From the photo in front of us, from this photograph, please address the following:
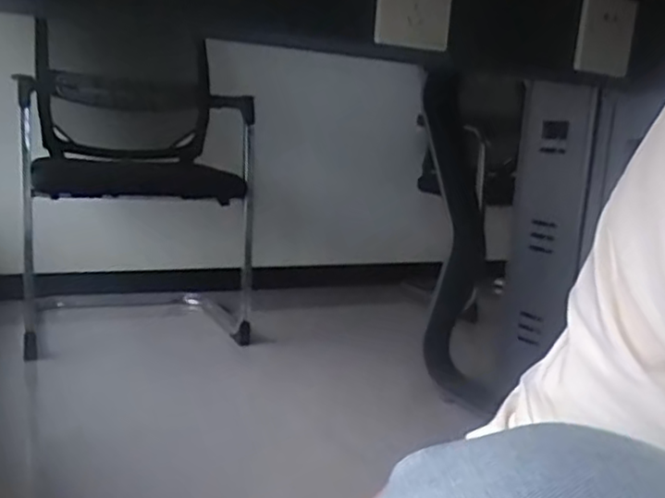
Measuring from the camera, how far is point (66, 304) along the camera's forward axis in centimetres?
209.5

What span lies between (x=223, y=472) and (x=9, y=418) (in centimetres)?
74.0

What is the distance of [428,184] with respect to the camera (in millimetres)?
2537

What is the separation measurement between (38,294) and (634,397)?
6.804 ft

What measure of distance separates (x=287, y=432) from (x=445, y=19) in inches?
76.69

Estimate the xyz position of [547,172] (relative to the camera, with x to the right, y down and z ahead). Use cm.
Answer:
(40.1, -14.2, 127.9)

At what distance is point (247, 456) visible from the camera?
2.376 meters

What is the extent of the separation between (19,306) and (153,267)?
0.487 m

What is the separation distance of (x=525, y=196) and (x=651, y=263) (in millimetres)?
1059

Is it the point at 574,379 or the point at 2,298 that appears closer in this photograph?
the point at 574,379

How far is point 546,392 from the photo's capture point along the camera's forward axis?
0.353 meters

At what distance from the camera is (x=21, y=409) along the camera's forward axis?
193.2 cm

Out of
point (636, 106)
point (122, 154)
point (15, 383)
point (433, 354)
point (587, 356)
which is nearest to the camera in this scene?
point (587, 356)

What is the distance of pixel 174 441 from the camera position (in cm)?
222.2

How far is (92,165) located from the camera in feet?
6.694

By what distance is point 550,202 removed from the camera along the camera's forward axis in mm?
1270

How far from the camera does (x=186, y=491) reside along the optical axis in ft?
7.394

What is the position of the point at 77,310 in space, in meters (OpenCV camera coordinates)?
(-0.777, 0.189, 2.089)

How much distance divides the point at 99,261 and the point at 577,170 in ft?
5.158

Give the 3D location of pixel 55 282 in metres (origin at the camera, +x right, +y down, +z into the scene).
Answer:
(-0.868, 0.107, 2.159)

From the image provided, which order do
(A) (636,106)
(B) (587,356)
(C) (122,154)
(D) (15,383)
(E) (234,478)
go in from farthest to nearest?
(E) (234,478) > (C) (122,154) > (D) (15,383) > (A) (636,106) > (B) (587,356)
